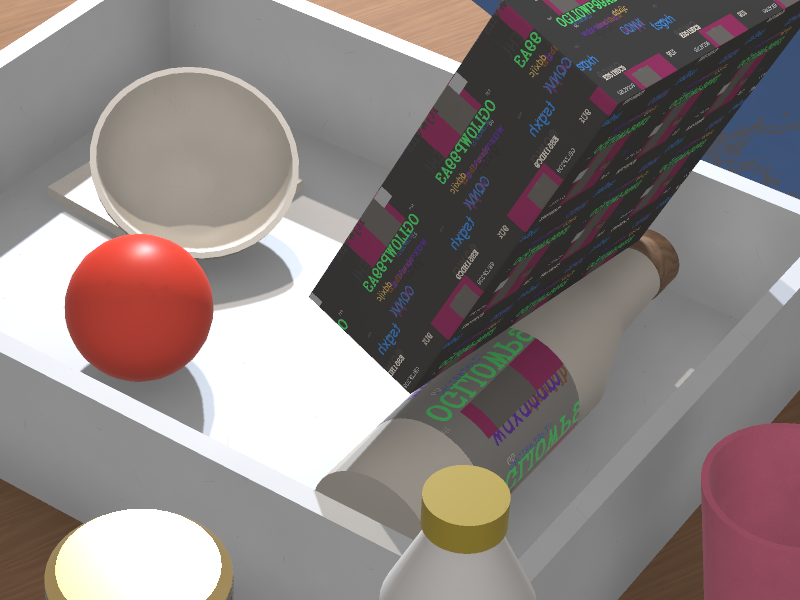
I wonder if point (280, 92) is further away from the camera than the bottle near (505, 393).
yes
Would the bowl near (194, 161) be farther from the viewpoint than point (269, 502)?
yes
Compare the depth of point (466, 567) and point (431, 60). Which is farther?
Between point (466, 567) and point (431, 60), the more distant from the lens is point (431, 60).
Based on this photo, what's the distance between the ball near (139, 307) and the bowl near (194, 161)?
Measured point to point, the ball near (139, 307) and the bowl near (194, 161) are 15.2 centimetres apart.
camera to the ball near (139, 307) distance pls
Looking through the camera, the ball near (139, 307) is about 107.8 centimetres away.
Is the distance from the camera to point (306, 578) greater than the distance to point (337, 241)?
no
